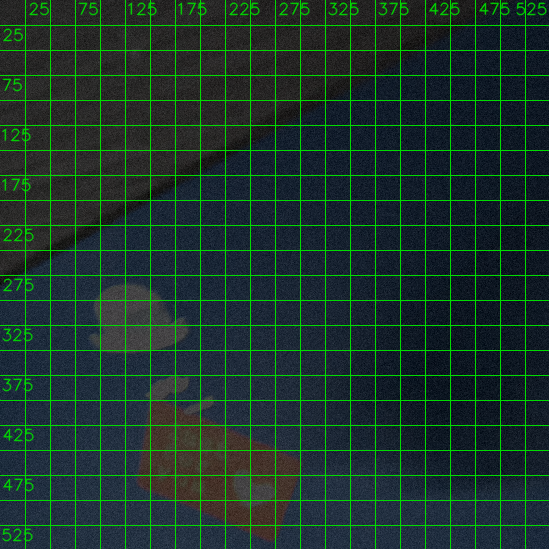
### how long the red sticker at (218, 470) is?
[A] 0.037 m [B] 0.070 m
[A] 0.037 m

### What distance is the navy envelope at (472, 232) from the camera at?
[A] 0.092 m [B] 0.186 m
[A] 0.092 m

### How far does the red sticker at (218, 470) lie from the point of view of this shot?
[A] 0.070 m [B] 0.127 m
[B] 0.127 m

